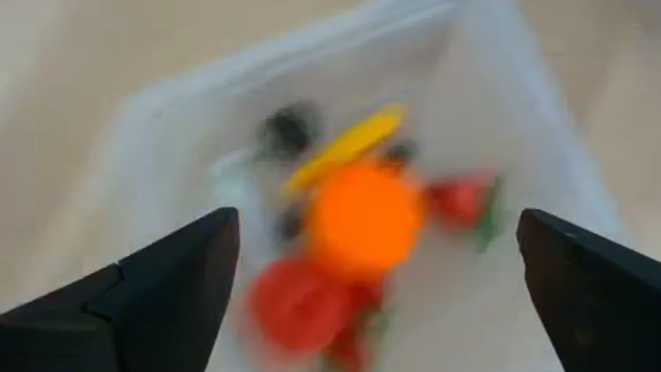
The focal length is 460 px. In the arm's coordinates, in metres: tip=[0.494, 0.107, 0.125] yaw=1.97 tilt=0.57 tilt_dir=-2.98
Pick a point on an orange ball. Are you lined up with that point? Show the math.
Orange ball: pixel (365, 212)
Spot straight below the gripper: (334, 239)
Offset right in the image ≈ 0.014 m
Offset up in the image ≈ 0.012 m
Image right, in the arm's axes = (cos(yaw), sin(yaw)) = (cos(1.97), sin(1.97)) = (-0.389, 0.921)
Image up, in the arm's axes = (-sin(yaw), cos(yaw)) = (-0.921, -0.389)
Move = offset right · image right + offset up · image up = 0.014 · (-0.389, 0.921) + 0.012 · (-0.921, -0.389) = (-0.016, 0.008) m
Goal = tip + move = (0.494, 0.107) + (-0.016, 0.008) = (0.478, 0.115) m
Length of the move = √((-0.016)² + 0.008²) = 0.018 m
Lined up (within 0.02 m)? 0.018 < 0.02, so yes
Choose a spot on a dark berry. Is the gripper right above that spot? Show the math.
Dark berry: pixel (292, 125)
Spot straight below the gripper: (334, 239)
Offset right in the image ≈ -0.016 m
Offset up in the image ≈ 0.054 m
Image right, in the arm's axes = (cos(yaw), sin(yaw)) = (cos(1.97), sin(1.97)) = (-0.389, 0.921)
Image up, in the arm's axes = (-sin(yaw), cos(yaw)) = (-0.921, -0.389)
Move = offset right · image right + offset up · image up = -0.016 · (-0.389, 0.921) + 0.054 · (-0.921, -0.389) = (-0.044, -0.036) m
Goal = tip + move = (0.494, 0.107) + (-0.044, -0.036) = (0.450, 0.071) m
Length of the move = √((-0.044)² + (-0.036)²) = 0.057 m
Lined up (within 0.02 m)? 0.057 ≥ 0.02, so no
